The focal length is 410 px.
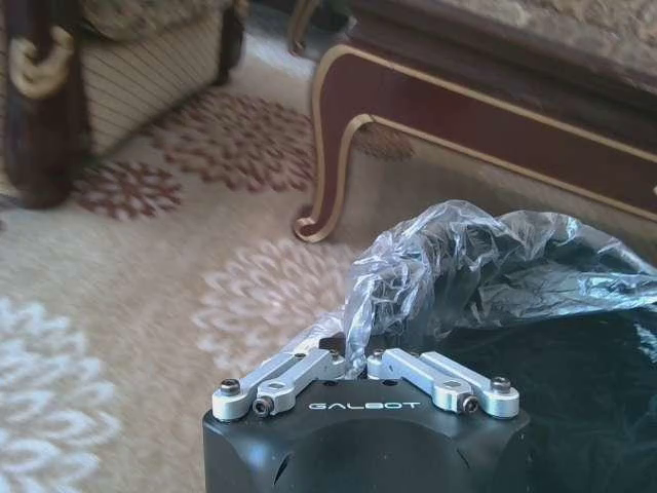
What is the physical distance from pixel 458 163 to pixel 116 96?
1.083 meters

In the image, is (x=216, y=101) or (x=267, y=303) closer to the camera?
(x=267, y=303)

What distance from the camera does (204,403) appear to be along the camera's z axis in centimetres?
56.8

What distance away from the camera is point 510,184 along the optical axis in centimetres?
142.4

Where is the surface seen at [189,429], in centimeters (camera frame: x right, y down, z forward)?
(-18.8, 23.8, 53.7)

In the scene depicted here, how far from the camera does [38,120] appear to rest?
64.2 centimetres

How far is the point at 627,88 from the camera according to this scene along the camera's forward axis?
57.0 cm

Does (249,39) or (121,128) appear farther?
(249,39)

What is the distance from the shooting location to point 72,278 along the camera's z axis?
0.661m

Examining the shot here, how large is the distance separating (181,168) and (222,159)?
116mm

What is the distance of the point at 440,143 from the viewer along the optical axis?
2.290ft

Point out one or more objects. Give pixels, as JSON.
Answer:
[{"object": "plastic bag", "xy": [462, 258]}]

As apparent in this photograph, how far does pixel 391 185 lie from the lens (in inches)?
46.69

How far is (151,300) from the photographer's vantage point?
2.207 feet

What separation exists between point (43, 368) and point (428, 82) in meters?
0.703

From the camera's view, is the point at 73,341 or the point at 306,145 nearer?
the point at 73,341

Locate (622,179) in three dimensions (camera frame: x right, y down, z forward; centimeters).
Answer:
(49.4, -12.3, 67.4)

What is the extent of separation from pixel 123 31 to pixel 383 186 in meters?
0.720
